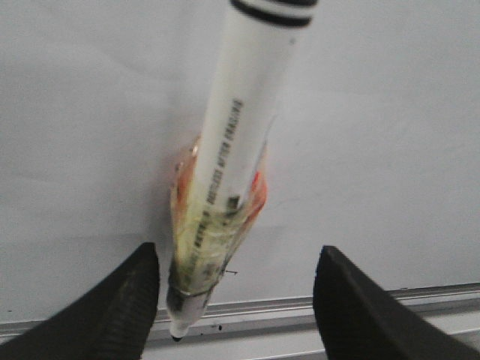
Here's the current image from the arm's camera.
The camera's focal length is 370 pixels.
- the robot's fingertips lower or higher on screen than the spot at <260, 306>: higher
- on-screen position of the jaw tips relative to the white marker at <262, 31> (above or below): below
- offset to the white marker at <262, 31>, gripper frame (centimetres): 0.4 right / 7.1 up / 2.1 back
